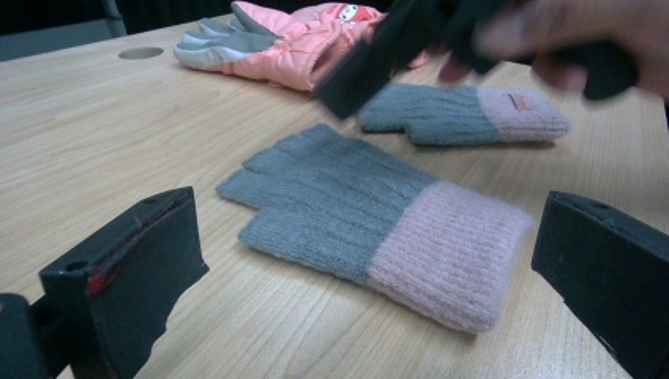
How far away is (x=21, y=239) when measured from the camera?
171 mm

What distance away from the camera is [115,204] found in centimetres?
19.3

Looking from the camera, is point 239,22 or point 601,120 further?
point 239,22

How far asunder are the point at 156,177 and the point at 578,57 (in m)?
0.236

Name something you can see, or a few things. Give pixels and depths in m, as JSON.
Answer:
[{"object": "pink cuff", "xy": [452, 251], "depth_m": 0.147}]

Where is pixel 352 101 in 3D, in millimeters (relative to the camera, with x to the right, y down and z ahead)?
(9, -43, 169)

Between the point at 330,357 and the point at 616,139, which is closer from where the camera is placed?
the point at 330,357

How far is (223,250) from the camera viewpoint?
169 mm

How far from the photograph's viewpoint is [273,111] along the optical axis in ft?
0.955

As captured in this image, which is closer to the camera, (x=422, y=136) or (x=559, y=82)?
(x=559, y=82)

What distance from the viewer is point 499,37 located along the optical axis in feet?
0.461

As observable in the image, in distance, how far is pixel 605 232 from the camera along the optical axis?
7.0cm

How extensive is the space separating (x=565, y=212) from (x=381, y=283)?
3.19 inches

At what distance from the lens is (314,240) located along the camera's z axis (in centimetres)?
16.2

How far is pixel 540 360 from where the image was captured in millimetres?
129

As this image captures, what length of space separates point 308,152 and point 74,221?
135 mm

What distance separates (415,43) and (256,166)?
0.117 metres

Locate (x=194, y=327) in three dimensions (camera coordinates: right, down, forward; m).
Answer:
(-0.056, 0.055, 0.136)
